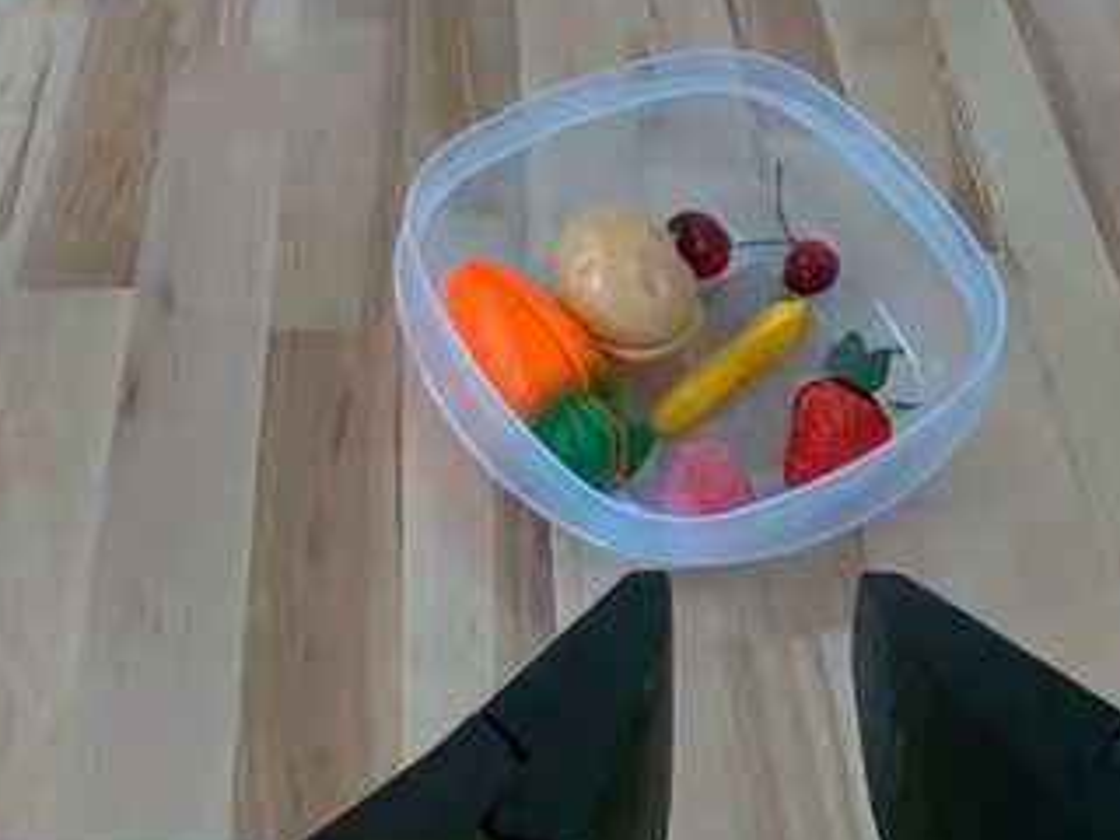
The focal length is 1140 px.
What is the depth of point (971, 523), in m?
0.372
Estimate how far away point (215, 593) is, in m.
0.327
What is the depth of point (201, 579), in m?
0.328
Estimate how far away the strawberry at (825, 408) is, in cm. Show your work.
Actual size ≈ 2.9 cm
Opposite edges: (792, 406), (886, 414)
Size in pixels = √((886 - 792)² + (414 - 406)²) = 94 px
Depth = focal length × actual size / size in pixels = 1140 × 2.9 / 94 = 35.2 cm
